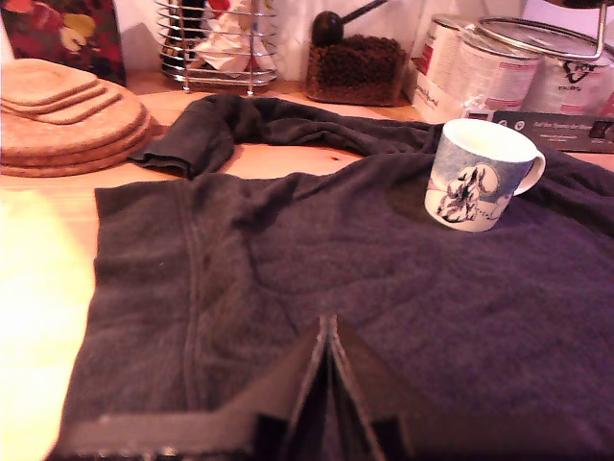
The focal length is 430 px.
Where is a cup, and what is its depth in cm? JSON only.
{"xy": [486, 163], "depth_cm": 36.6}
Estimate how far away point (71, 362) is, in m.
0.253
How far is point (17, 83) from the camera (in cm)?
41.9
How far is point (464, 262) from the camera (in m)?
0.370
